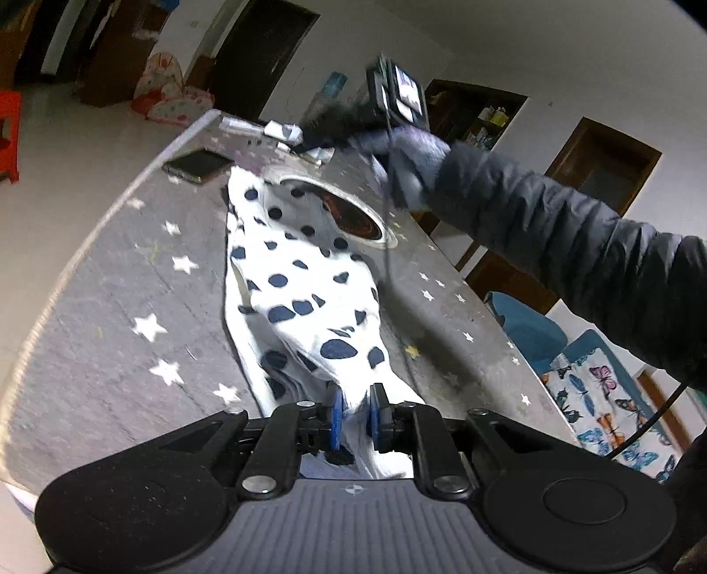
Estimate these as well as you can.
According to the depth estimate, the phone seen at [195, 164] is 0.440m from the camera.
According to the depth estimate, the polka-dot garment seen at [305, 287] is 0.326m from the camera.
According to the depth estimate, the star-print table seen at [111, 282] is 0.208m from the camera.
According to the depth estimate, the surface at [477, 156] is 0.295m from the camera.
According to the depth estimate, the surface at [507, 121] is 2.736m from the camera.
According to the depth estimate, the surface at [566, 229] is 0.258m from the camera.
